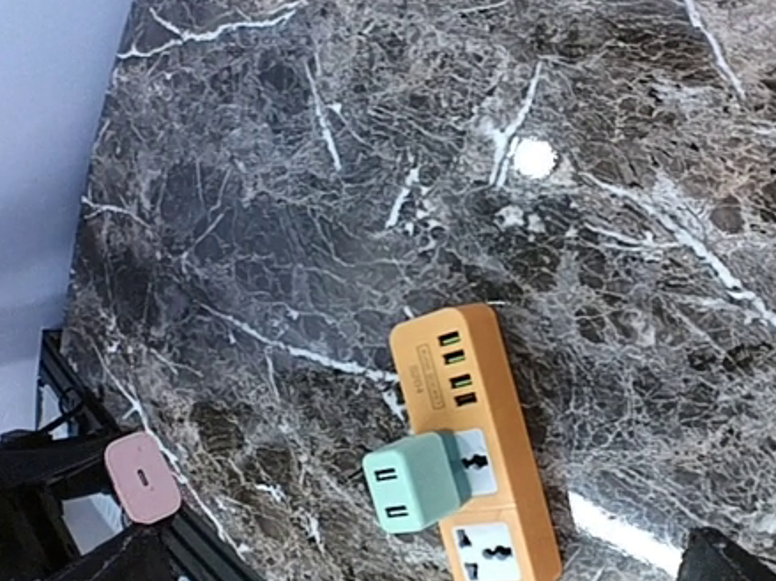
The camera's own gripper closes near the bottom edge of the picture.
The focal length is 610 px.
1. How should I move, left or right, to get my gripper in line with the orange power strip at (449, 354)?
Right, as far as I can tell.
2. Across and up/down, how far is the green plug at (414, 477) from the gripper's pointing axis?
To line the gripper up with the green plug at (414, 477) in its own frame, it should move 0.5 centimeters left and 11.0 centimeters down.
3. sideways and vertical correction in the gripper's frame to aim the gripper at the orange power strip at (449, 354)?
Move the gripper 1.2 centimeters right and 8.2 centimeters down.
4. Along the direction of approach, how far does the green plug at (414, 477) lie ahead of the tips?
Still 12.9 centimeters.
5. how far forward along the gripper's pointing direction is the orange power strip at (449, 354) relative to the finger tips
18.7 centimeters from the fingertips.
